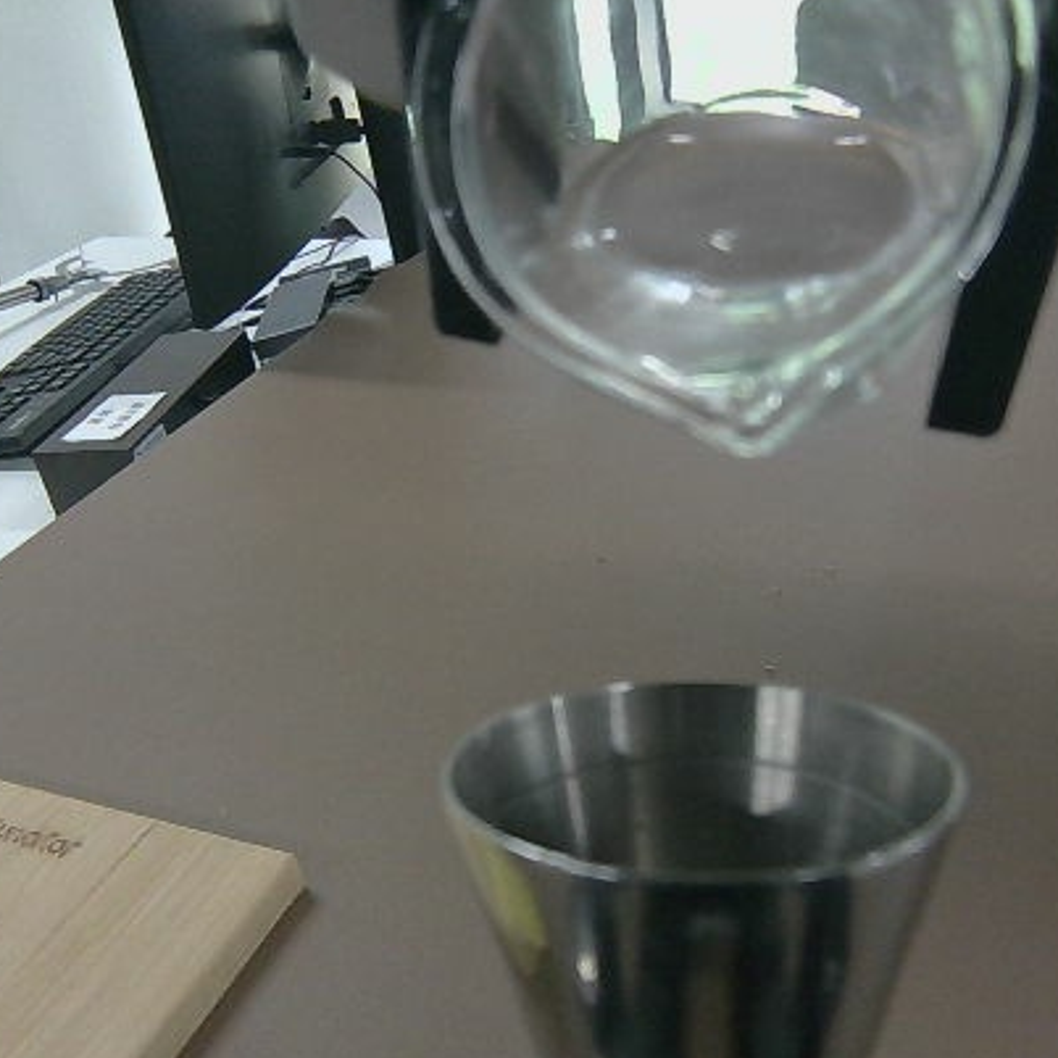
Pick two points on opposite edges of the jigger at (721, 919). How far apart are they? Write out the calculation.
True size ≈ 3.8 cm
Edges: (490, 919), (914, 919)
Size in pixels = 914 - 490 = 424 px
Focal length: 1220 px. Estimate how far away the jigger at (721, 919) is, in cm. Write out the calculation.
Depth = focal length · true size / size in pixels = 1220 · 3.8 / 424 = 10.9 cm
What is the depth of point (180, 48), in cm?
84.5
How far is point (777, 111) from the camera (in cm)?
11.7
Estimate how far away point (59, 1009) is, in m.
0.398
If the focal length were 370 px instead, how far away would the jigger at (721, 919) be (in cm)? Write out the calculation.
Depth = focal length · true size / size in pixels = 370 · 3.8 / 424 = 3.3 cm
